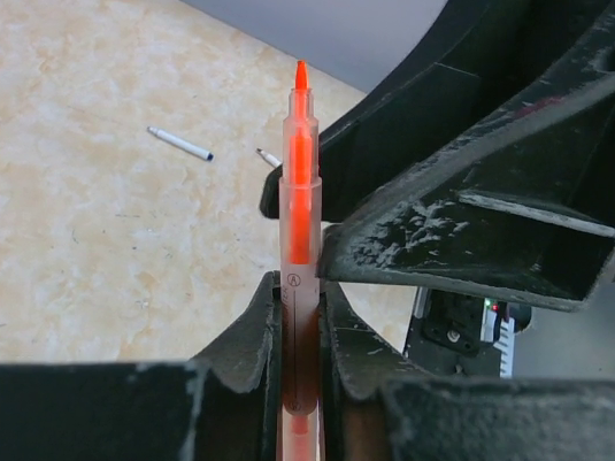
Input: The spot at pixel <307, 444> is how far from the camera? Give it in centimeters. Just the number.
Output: 12.2
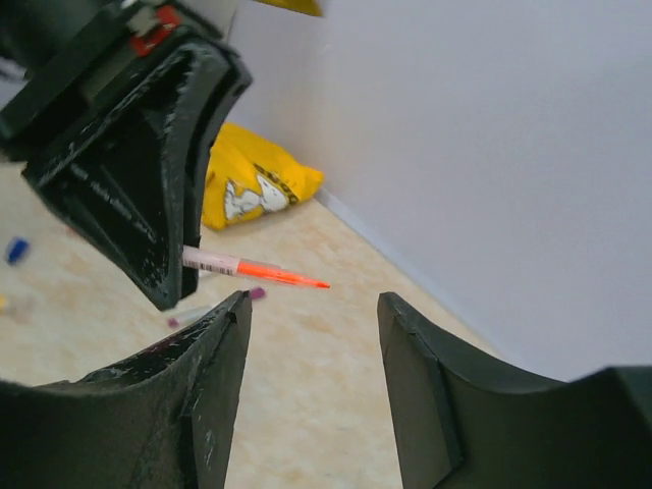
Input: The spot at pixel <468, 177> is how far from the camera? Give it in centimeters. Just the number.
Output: 67.2
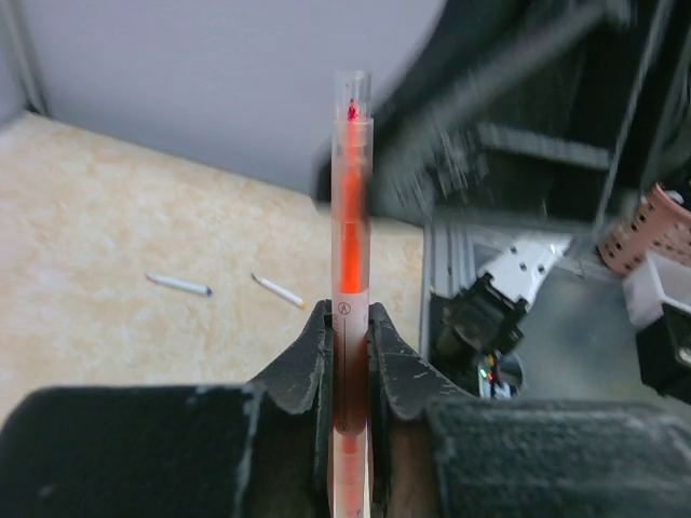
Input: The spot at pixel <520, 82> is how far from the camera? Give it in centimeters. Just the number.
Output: 10.4
